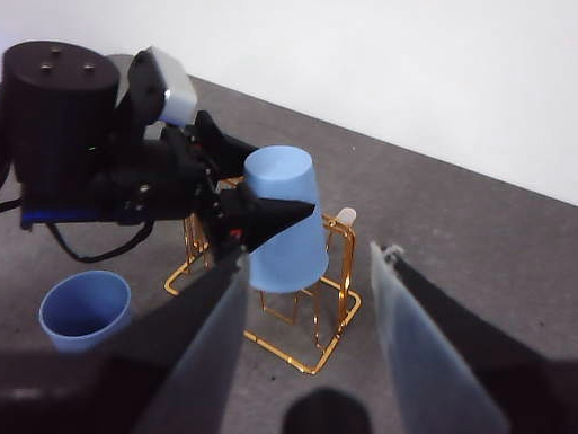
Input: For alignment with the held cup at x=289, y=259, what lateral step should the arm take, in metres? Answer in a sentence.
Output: Taken left-right from the claw, the held cup at x=289, y=259 is located 0.025 metres to the left.
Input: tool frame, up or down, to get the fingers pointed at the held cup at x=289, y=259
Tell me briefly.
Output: The gripper should go down.
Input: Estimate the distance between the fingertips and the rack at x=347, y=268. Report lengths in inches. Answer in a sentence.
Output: The gap between the jaw tips and the rack at x=347, y=268 is about 16.8 inches.
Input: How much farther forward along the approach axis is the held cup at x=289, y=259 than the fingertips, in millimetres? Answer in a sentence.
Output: Ignoring sideways offset, the held cup at x=289, y=259 is ahead of the fingertips along the tool axis by 253 millimetres.
